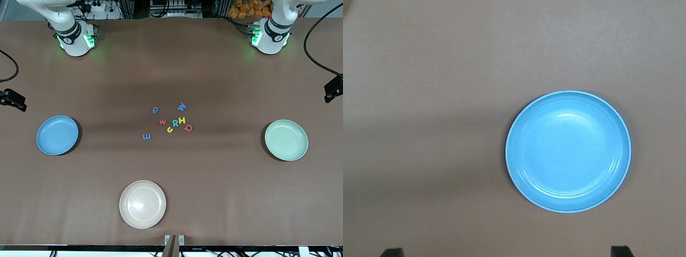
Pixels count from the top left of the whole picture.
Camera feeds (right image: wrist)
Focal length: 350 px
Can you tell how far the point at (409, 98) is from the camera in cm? 56.8
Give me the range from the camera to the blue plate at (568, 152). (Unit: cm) 56.7
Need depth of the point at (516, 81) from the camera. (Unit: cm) 55.7
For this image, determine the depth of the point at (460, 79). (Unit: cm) 56.0
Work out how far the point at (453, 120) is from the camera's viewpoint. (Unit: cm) 57.1
